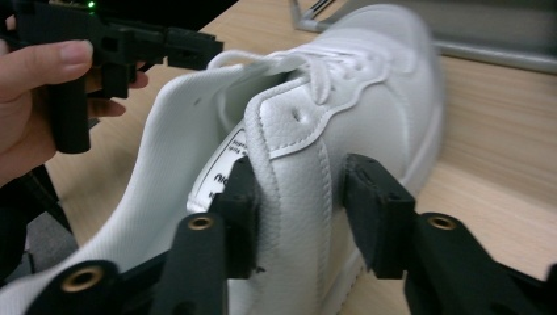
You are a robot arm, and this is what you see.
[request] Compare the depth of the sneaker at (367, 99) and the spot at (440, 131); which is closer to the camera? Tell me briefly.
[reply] That's the sneaker at (367, 99).
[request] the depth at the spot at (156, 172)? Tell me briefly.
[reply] 0.100 m, roughly.
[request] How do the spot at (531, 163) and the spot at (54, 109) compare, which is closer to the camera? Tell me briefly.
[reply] Looks like the spot at (531, 163).
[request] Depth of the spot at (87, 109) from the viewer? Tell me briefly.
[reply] Roughly 0.222 m from the viewpoint.
